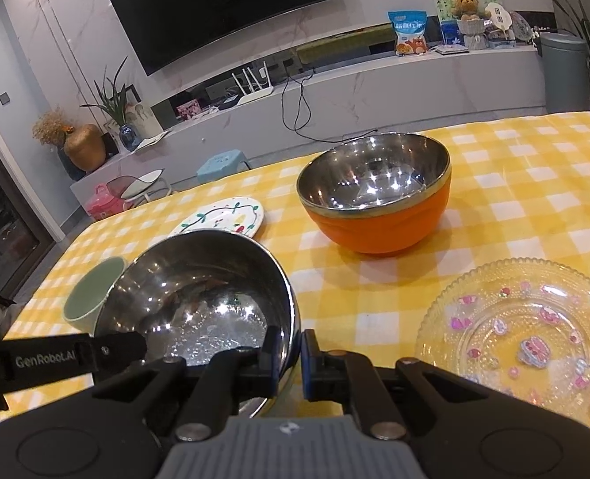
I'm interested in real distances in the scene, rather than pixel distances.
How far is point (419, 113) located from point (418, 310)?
146.8 centimetres

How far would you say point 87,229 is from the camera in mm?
648

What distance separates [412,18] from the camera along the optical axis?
51.44 inches

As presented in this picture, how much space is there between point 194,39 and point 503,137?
1.699 meters

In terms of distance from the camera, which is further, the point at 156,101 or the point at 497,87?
the point at 156,101

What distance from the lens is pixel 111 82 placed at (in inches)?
70.52

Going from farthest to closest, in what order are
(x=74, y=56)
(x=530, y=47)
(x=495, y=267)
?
(x=74, y=56) > (x=530, y=47) > (x=495, y=267)

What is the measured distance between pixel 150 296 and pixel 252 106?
155.8 cm

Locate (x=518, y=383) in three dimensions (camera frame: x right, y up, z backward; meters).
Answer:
(0.132, -0.083, -0.148)

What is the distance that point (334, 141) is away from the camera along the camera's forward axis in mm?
1538

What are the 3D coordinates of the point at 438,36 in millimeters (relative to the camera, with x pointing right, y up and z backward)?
(738, 1063, -1361)

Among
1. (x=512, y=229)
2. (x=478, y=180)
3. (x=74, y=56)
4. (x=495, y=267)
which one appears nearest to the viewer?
(x=495, y=267)

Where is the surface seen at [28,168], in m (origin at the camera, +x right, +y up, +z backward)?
(-2.054, 0.589, -1.907)

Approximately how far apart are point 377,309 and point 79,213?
2.791 m

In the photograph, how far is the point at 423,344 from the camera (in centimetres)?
19.5

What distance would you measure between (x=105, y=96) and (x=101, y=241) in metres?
1.807

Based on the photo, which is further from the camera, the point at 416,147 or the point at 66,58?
the point at 66,58

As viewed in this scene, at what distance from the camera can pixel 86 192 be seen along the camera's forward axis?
212.7 centimetres

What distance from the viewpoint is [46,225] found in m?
2.077

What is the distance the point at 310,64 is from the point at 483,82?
90.0 cm

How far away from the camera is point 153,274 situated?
0.183 m

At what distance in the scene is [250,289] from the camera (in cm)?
18.3

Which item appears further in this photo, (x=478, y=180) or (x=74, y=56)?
(x=74, y=56)
